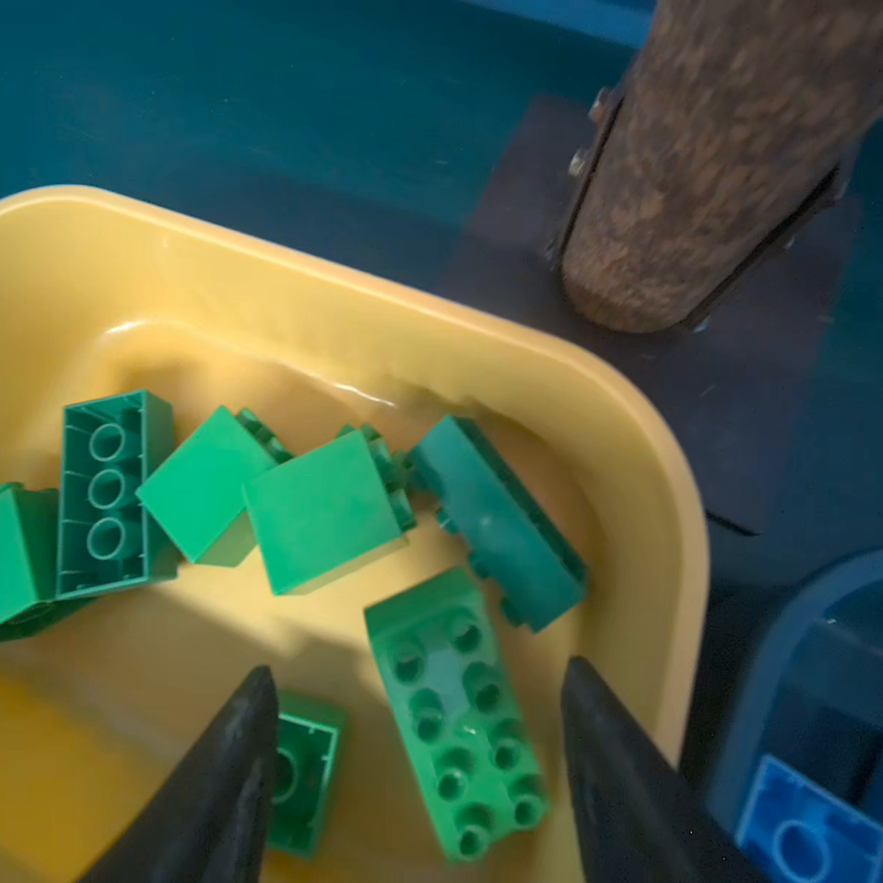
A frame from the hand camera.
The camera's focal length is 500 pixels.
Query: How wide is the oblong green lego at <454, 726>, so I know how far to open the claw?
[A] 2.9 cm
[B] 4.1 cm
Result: [A]
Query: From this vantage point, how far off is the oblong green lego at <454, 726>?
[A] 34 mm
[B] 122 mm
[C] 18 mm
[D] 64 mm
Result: [B]
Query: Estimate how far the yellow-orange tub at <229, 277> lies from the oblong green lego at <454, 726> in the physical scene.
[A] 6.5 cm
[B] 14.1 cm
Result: [B]
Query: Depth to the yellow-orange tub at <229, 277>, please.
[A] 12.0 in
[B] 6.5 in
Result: [B]
